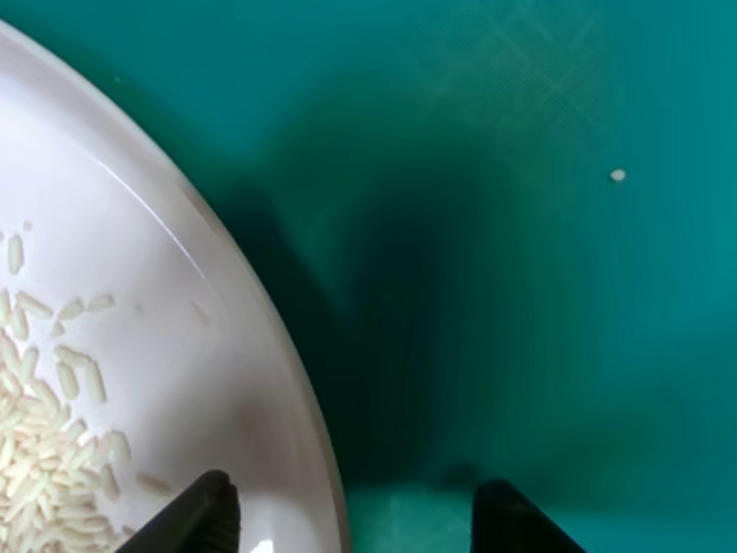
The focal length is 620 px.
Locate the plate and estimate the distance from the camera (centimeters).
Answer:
[35,173], 10.0 centimeters

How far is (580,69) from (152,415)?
0.090 meters

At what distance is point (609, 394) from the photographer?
0.104 m

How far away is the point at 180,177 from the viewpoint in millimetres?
99

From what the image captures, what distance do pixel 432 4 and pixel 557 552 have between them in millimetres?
80

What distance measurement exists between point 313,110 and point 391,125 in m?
0.013

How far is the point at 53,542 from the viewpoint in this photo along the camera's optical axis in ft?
0.345

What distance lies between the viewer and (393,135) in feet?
0.331

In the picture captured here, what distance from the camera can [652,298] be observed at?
0.101 metres

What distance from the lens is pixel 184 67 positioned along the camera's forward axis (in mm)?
102

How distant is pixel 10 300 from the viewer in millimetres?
103

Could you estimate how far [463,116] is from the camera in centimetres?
10.0

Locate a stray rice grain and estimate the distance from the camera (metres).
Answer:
(616, 175), 0.098 metres

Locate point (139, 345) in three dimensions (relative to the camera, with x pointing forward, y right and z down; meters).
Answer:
(0.103, -0.039, 0.012)

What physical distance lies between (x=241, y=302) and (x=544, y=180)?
5.3 centimetres

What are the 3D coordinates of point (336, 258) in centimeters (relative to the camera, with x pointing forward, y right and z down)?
(10.4, -0.5, -0.3)
